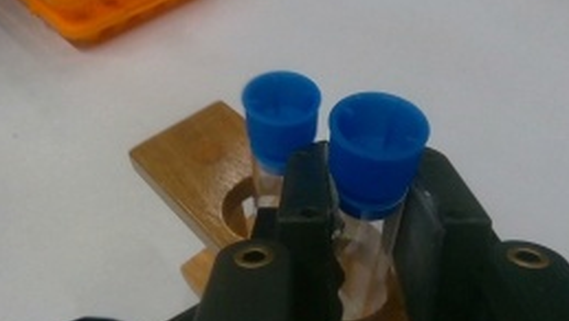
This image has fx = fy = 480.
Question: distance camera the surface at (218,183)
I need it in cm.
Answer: About 13.7 centimetres.

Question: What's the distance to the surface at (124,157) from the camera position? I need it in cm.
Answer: About 26.7 centimetres.

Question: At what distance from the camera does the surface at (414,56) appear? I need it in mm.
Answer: About 310 millimetres.

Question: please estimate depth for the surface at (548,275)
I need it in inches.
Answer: About 2.5 inches.

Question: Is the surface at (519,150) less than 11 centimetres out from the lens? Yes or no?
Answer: No.

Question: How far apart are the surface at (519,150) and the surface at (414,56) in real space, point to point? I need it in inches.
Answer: About 3.8 inches.

